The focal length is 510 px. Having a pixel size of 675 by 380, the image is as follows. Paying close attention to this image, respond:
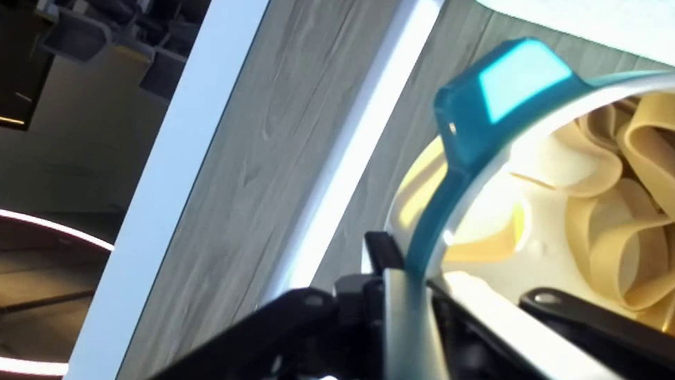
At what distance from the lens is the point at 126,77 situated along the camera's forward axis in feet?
15.196

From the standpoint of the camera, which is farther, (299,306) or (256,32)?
(256,32)

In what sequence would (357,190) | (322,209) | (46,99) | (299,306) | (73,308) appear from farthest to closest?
1. (46,99)
2. (73,308)
3. (357,190)
4. (322,209)
5. (299,306)

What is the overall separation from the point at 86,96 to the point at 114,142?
1.615 ft

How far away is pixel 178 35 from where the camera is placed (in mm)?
3784

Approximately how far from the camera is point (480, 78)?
132mm

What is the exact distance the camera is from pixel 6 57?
13.572 feet

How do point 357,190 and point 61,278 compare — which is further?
point 61,278

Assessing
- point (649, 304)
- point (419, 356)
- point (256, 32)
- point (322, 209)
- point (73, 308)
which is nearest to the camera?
point (419, 356)

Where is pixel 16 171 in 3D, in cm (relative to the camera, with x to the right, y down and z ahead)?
(-283.8, -16.8, 435.9)

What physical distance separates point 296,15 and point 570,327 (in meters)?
0.771

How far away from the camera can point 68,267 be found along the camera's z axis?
4413mm

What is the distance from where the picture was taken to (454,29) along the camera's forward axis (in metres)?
0.740

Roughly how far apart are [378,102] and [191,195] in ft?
1.947

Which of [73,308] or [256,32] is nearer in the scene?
[256,32]

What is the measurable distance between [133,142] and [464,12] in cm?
468.8

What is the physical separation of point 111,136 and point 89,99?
0.393 m

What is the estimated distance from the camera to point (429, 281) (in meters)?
0.138

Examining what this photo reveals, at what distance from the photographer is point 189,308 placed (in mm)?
825

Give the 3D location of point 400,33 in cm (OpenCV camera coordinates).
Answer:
(3.8, -9.5, 31.6)

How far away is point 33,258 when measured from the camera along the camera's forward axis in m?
4.284

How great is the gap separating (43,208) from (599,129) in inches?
205.25

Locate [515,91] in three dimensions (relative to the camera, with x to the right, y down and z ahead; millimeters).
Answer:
(43, -24, 128)
